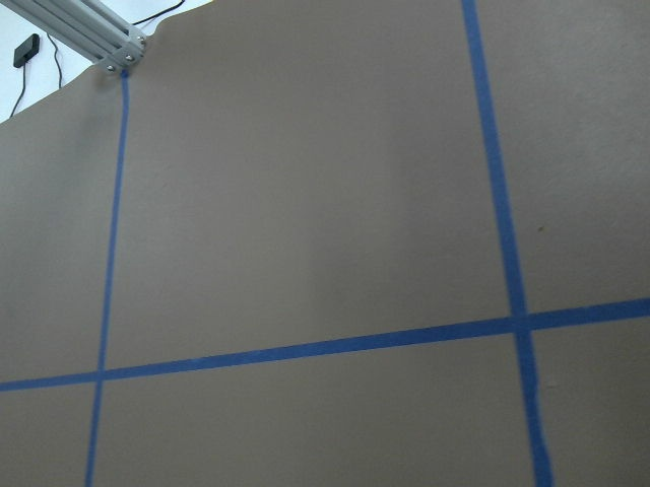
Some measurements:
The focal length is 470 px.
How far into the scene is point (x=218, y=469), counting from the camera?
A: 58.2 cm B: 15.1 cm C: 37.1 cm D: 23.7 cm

C

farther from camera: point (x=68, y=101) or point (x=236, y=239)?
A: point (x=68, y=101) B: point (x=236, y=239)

A

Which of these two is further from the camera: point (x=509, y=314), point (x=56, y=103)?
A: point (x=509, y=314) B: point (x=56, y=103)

B

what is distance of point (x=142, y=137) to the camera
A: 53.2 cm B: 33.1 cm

A

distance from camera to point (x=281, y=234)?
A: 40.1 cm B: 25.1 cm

A

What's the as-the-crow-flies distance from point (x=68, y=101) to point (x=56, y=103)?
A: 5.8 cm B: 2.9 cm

B

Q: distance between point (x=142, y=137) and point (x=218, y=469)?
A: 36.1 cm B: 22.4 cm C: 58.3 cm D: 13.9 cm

A

